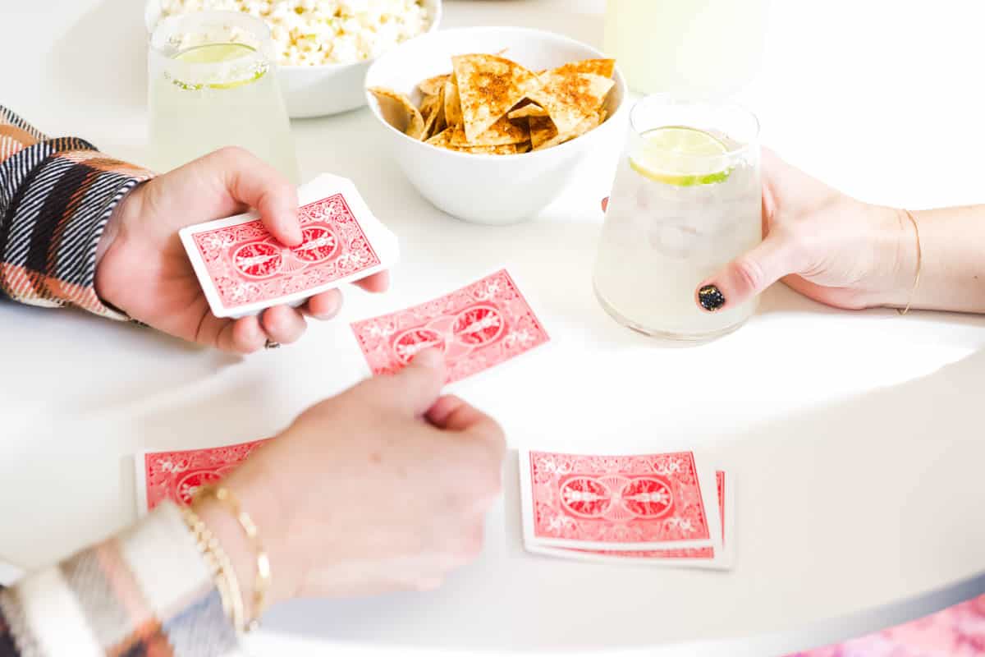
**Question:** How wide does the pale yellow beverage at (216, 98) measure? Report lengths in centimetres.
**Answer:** Width-wise, the pale yellow beverage at (216, 98) comes in at 9.6 cm.

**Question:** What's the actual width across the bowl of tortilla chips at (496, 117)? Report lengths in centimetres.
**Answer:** The span of the bowl of tortilla chips at (496, 117) from edge to edge is 13.5 cm.

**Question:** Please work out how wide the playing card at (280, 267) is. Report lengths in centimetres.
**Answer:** A gripper closing on the playing card at (280, 267) needs an opening of about 5.4 cm.

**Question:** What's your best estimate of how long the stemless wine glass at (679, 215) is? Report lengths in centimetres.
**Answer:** The overall length of the stemless wine glass at (679, 215) works out to 11.7 cm.

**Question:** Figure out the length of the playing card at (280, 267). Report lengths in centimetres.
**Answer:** The overall length of the playing card at (280, 267) works out to 9.5 cm.

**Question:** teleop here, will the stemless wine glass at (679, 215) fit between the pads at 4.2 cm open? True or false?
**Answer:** false

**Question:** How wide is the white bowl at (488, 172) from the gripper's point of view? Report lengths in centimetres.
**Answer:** Width-wise, the white bowl at (488, 172) comes in at 12.3 cm.

